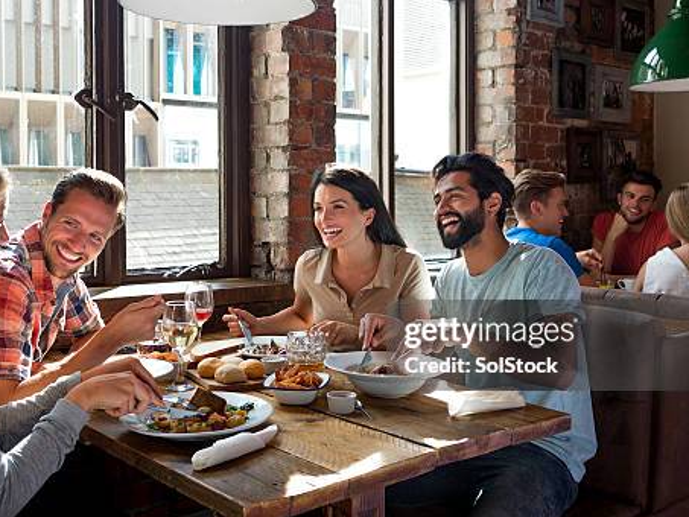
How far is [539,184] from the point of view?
12.2 feet

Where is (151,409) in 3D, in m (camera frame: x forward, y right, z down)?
(1.66, -0.39, 0.31)

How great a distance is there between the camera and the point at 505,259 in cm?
219

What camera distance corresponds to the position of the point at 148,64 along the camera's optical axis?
3.10m

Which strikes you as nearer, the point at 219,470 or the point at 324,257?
the point at 219,470

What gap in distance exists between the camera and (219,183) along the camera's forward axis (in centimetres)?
334

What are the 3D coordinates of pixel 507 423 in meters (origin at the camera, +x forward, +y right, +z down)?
(1.66, 0.32, 0.33)

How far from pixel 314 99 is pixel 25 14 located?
1.13 metres

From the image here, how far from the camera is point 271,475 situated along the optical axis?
4.42ft

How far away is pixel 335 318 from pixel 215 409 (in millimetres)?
1101

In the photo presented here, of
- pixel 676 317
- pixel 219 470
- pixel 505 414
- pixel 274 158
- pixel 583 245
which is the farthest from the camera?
pixel 583 245

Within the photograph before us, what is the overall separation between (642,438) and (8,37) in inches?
91.3

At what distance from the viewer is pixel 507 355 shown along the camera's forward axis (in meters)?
2.14

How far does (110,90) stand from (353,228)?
3.46 ft

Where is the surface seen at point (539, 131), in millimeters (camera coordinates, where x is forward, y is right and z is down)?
(4488, 1038, -678)

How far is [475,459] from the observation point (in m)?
1.99

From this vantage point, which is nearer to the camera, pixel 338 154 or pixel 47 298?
pixel 47 298

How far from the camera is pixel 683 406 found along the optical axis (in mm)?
2257

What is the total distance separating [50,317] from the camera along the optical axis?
2.11 meters

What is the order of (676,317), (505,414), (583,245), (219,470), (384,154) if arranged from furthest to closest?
(583,245) → (384,154) → (676,317) → (505,414) → (219,470)

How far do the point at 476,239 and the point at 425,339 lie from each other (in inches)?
12.6

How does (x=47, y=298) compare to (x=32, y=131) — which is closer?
(x=47, y=298)

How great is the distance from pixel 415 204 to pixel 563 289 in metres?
2.09
